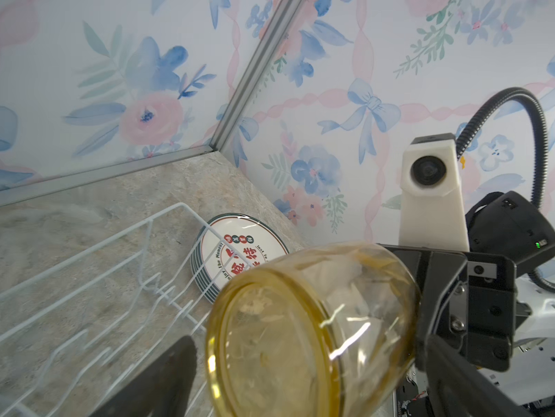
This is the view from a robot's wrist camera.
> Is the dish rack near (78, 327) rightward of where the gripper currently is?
no
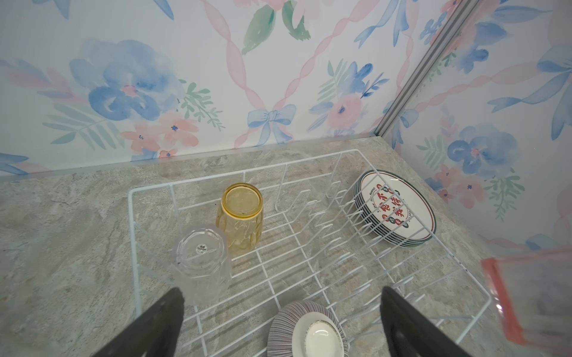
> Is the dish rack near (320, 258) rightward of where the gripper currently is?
yes
